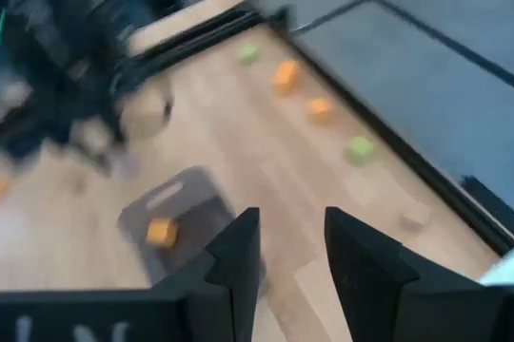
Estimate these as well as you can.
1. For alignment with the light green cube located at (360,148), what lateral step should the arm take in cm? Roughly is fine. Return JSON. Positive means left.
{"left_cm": -14}
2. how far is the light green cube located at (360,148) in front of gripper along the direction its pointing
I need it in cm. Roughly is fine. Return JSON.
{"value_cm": 37}
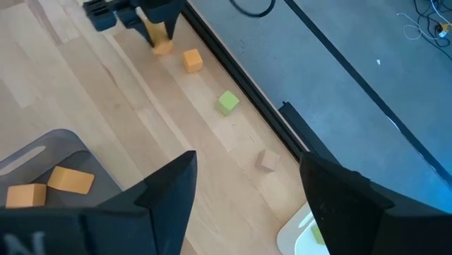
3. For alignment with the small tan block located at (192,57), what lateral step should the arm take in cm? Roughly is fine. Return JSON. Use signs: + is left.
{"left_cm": 7}
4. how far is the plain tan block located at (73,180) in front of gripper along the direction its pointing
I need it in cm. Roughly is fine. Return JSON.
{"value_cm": 19}
